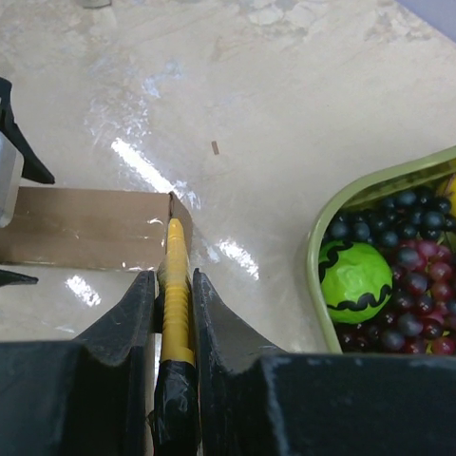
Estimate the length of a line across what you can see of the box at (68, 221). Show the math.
Actual size ~ 6.0 cm
Edge pixels: (66, 267), (70, 189)
Apparent size = sqrt((70 - 66)**2 + (267 - 189)**2) = 78 px
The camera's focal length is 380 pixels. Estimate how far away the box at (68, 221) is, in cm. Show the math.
Distance = focal length * actual size / apparent size = 380 * 6.0 / 78 = 29.2 cm
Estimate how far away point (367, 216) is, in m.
0.379
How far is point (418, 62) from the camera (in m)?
0.452
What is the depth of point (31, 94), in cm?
50.3
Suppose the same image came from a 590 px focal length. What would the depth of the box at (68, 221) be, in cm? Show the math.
Distance = focal length * actual size / apparent size = 590 * 6.0 / 78 = 45.4 cm
